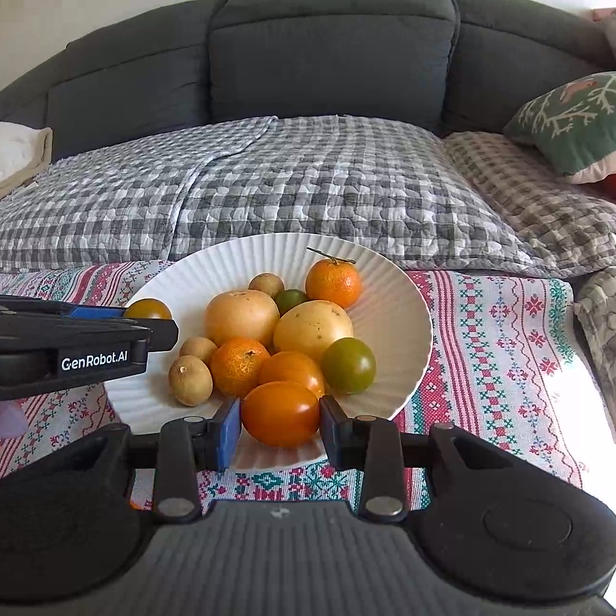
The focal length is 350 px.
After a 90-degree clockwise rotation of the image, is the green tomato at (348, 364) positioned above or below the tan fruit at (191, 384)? below
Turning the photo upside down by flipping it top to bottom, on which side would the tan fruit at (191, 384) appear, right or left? left
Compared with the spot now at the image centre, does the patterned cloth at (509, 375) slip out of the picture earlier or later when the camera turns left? earlier
